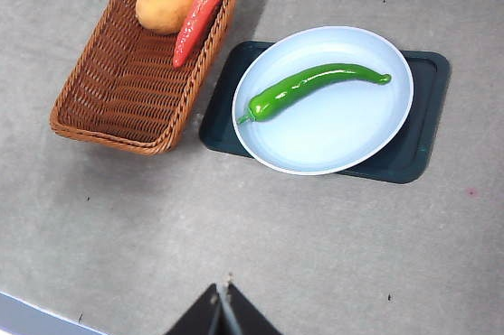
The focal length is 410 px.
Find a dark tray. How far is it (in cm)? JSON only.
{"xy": [400, 162], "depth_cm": 42.9}
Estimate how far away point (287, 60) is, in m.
0.500
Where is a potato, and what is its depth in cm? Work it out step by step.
Location: (163, 17)
Edges: (137, 17), (185, 17)
Size in the image = 185 − 137 = 48 px
Real size ≈ 6.5 cm
Distance from the camera = focal length × real size ÷ size in the image = 410 × 6.5 ÷ 48 = 55.5 cm
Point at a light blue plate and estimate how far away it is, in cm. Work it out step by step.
Location: (332, 130)
Edges: (241, 141), (404, 59)
Size in the image = √((404 − 241)² + (141 − 59)²) = 182 px
Real size ≈ 19.4 cm
Distance from the camera = focal length × real size ÷ size in the image = 410 × 19.4 ÷ 182 = 43.7 cm
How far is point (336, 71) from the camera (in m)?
0.464
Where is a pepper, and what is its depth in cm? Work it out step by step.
Location: (285, 92)
Edges: (248, 106), (370, 69)
Size in the image = √((370 − 248)² + (106 − 69)²) = 127 px
Real size ≈ 14.1 cm
Distance from the camera = focal length × real size ÷ size in the image = 410 × 14.1 ÷ 127 = 45.5 cm
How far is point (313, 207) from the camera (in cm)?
44.6
